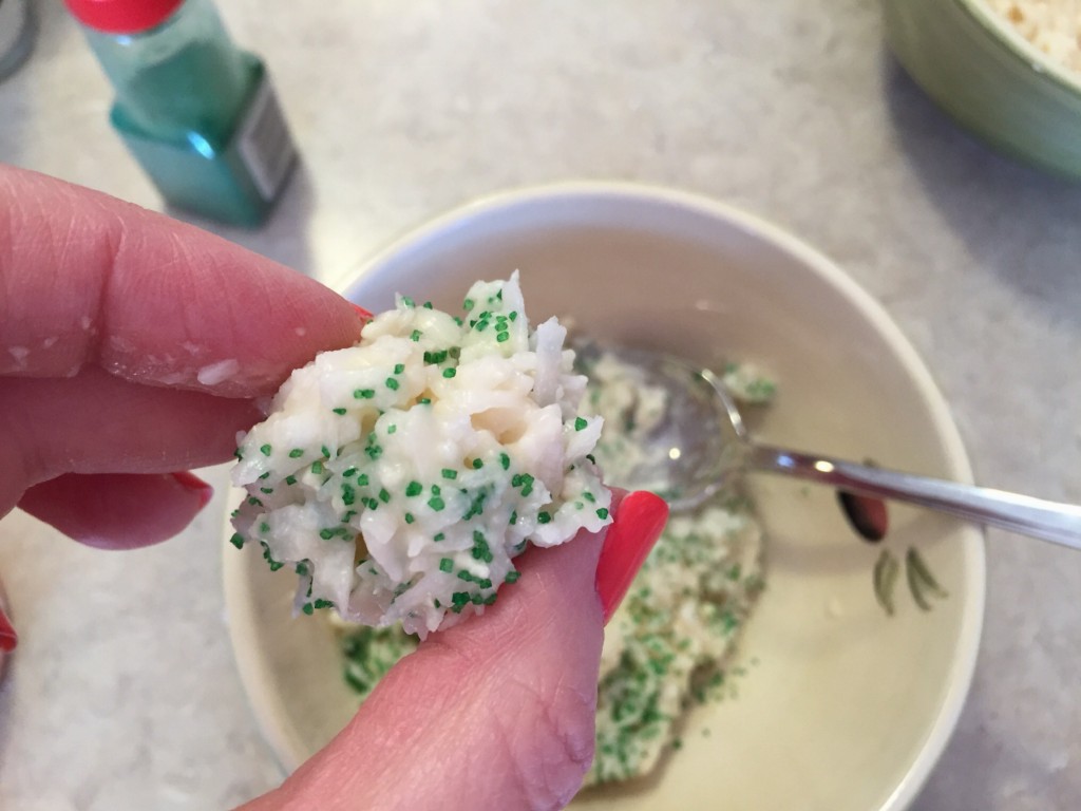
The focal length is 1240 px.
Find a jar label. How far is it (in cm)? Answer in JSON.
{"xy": [266, 142], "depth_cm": 29.8}
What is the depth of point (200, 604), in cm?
27.6
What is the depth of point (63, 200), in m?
0.194
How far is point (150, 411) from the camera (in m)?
0.227
